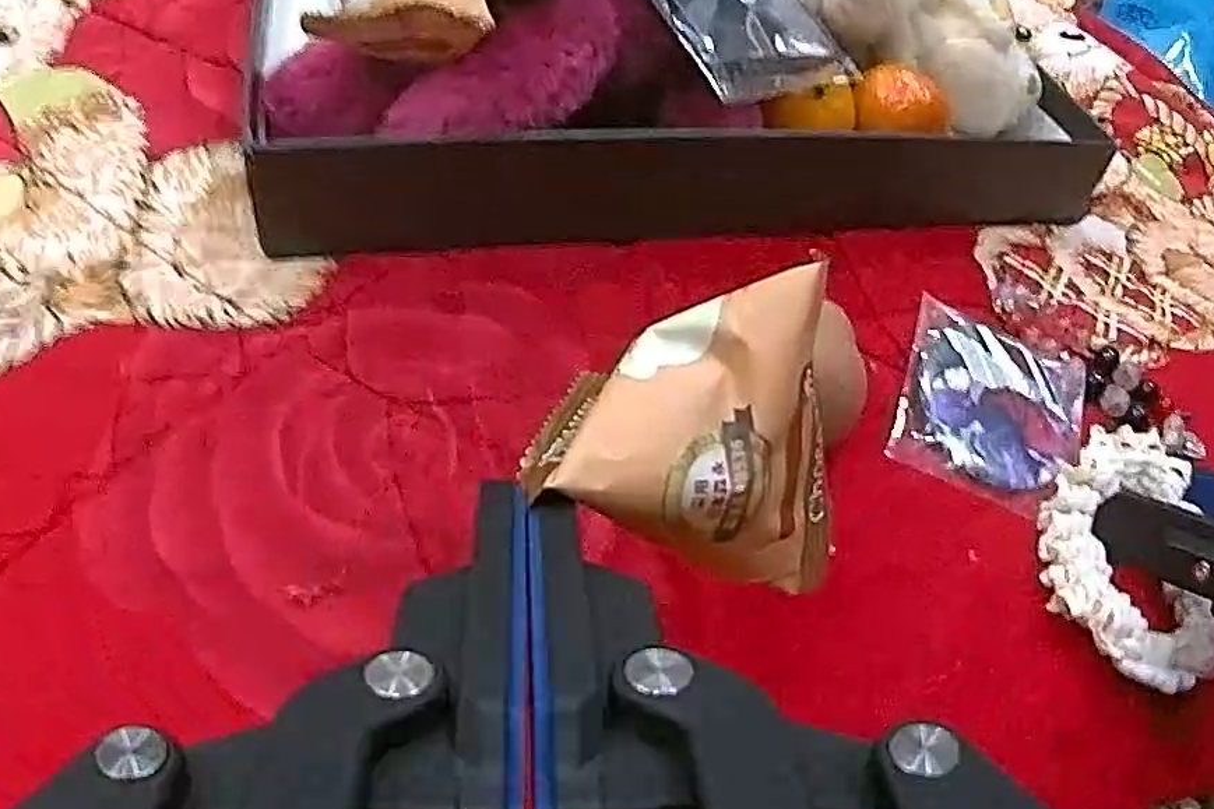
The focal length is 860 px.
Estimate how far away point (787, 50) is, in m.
0.256
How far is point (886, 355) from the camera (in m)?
0.231
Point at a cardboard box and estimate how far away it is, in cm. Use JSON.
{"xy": [323, 197], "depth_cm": 22.1}
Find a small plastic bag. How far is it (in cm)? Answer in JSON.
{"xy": [991, 412], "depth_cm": 21.4}
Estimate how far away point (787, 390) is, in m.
0.121
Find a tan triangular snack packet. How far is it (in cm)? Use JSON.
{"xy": [696, 443], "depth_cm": 11.7}
